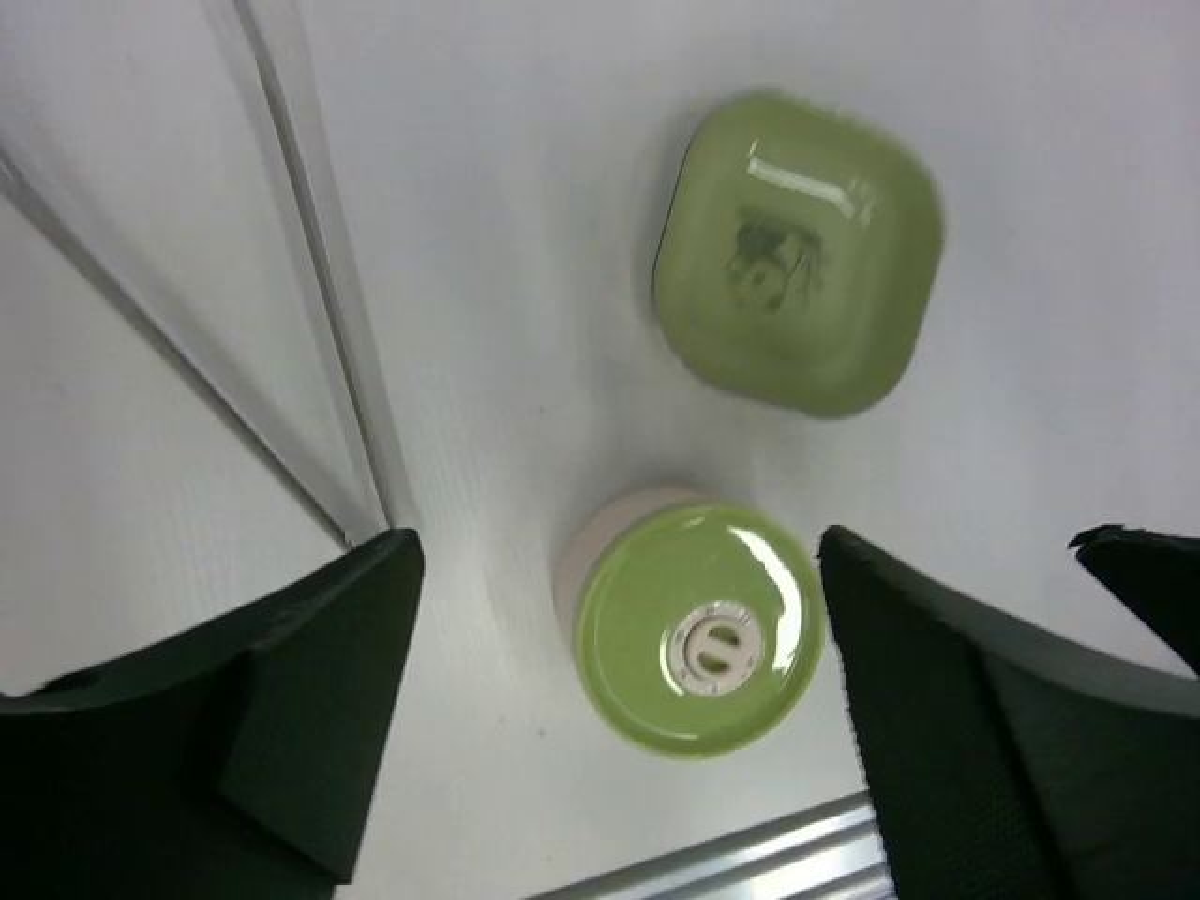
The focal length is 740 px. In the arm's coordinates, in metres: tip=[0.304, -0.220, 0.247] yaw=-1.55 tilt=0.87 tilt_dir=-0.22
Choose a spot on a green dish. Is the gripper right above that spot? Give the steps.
Green dish: pixel (801, 235)
Where the gripper would land: (500, 475)
Gap right in the image ≈ 0.163 m
Gap up in the image ≈ 0.128 m
Image right, in the arm's axes = (cos(yaw), sin(yaw)) = (cos(-1.55), sin(-1.55)) = (0.021, -1.000)
Image up, in the arm's axes = (-sin(yaw), cos(yaw)) = (1.000, 0.021)
Move = gap right · image right + gap up · image up = 0.163 · (0.021, -1.000) + 0.128 · (1.000, 0.021) = (0.131, -0.160) m
Target = tip + move = (0.304, -0.220) + (0.131, -0.160) = (0.435, -0.380) m
Distance to move = √(0.131² + (-0.160)²) = 0.207 m
Lined up (within 0.02 m)? 0.207 ≥ 0.02, so no
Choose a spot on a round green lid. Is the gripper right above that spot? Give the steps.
Round green lid: pixel (702, 614)
Where the gripper would land: (500, 475)
Gap right in the image ≈ 0.079 m
Gap up in the image ≈ -0.058 m
Image right, in the arm's axes = (cos(yaw), sin(yaw)) = (cos(-1.55), sin(-1.55)) = (0.021, -1.000)
Image up, in the arm's axes = (-sin(yaw), cos(yaw)) = (1.000, 0.021)
Move = gap right · image right + gap up · image up = 0.079 · (0.021, -1.000) + (-0.058) · (1.000, 0.021) = (-0.056, -0.080) m
Target = tip + move = (0.304, -0.220) + (-0.056, -0.080) = (0.248, -0.300) m
Distance to move = √((-0.056)² + (-0.080)²) = 0.098 m
Lined up (within 0.02 m)? 0.098 ≥ 0.02, so no
